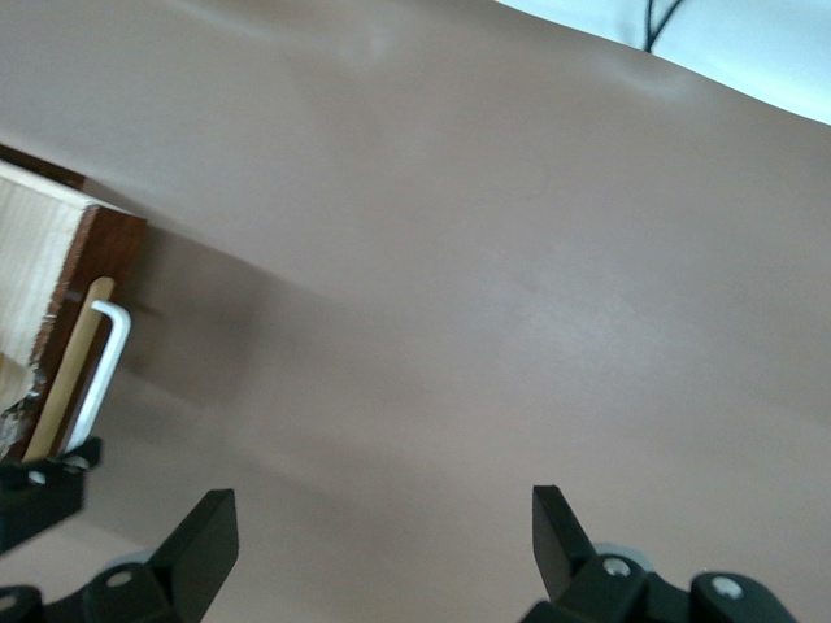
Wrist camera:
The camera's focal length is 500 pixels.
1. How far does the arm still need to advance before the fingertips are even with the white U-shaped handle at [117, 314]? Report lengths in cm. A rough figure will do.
27cm.
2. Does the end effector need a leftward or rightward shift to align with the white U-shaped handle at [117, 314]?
Left.
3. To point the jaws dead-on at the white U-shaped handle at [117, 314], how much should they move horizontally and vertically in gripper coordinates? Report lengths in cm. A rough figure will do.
24cm left, 3cm up.
